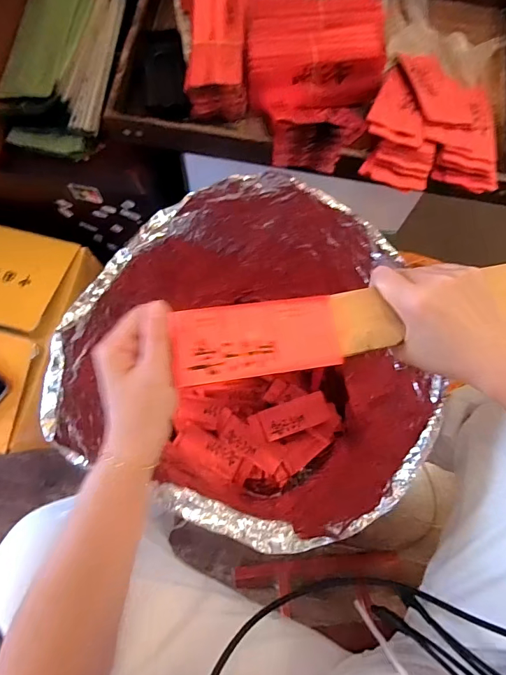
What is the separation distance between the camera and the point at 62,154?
496mm

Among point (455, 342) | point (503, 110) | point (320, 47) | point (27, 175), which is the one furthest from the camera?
point (27, 175)

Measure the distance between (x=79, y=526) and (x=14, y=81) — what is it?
0.491 metres

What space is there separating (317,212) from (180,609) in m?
0.435

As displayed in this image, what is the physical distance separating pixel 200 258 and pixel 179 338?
25.7 cm

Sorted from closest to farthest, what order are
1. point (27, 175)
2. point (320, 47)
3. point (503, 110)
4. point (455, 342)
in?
point (455, 342) → point (320, 47) → point (503, 110) → point (27, 175)

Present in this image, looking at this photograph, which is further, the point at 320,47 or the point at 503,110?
the point at 503,110

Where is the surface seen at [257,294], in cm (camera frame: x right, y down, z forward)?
(0.9, -8.1, 76.2)

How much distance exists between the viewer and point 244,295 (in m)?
0.764

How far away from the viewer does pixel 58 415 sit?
1.247 ft

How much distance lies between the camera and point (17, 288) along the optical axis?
0.559m

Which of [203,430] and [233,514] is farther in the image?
[203,430]

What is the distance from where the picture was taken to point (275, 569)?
773 mm

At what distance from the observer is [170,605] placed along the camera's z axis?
1.269 feet

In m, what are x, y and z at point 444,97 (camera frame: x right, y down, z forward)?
(0.213, -0.267, 0.451)

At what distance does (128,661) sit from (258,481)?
0.419m

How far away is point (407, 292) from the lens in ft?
0.992

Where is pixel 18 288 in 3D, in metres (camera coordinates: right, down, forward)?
(-0.324, -0.067, 0.559)

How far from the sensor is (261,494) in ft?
2.321

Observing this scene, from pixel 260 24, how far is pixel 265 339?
377 millimetres

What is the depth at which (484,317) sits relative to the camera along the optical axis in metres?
0.301

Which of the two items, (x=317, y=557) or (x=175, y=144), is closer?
(x=175, y=144)

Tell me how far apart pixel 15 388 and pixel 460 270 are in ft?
1.741
